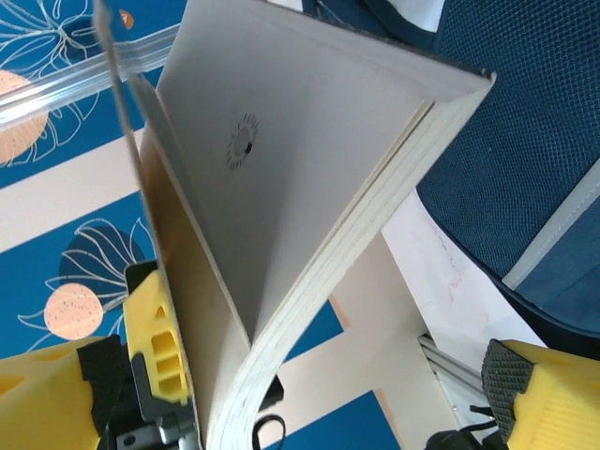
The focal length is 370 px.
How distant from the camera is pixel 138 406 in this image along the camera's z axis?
0.650ft

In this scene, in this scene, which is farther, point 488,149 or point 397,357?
point 397,357

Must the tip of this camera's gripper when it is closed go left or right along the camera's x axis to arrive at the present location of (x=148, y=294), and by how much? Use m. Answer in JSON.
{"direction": "left", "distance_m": 0.072}

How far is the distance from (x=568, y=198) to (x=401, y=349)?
0.61 metres

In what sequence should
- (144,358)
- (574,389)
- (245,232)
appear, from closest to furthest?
1. (574,389)
2. (245,232)
3. (144,358)

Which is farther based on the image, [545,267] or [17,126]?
[17,126]

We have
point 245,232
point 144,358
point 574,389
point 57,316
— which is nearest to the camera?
point 574,389

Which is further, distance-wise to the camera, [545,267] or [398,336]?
[398,336]

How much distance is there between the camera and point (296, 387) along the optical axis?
2.242 ft

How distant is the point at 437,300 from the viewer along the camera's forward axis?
54.1 cm

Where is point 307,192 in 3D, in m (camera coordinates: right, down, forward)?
(0.003, -0.008, 0.091)

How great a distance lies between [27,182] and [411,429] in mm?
859

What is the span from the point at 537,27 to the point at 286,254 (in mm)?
144

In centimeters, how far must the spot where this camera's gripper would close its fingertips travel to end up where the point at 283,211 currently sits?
3.8

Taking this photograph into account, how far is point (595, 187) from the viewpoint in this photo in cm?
15.4

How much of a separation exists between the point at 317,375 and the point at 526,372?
26.12 inches

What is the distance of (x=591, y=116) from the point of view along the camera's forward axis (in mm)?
146

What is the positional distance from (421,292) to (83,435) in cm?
56.8

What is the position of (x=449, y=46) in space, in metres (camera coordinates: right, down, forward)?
(0.079, -0.091, 0.188)

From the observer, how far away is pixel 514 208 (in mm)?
207

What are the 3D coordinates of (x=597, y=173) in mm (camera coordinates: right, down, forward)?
(125, -21, 152)

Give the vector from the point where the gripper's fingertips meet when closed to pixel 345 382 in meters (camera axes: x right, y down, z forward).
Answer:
(0.091, 0.267, 0.602)

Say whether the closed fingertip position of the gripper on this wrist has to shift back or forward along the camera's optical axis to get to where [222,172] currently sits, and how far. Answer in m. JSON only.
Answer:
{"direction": "forward", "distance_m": 0.041}

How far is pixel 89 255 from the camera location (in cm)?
66.7

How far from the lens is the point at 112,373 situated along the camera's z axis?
91mm

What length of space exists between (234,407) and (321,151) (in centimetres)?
7.8

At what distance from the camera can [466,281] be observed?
430 millimetres
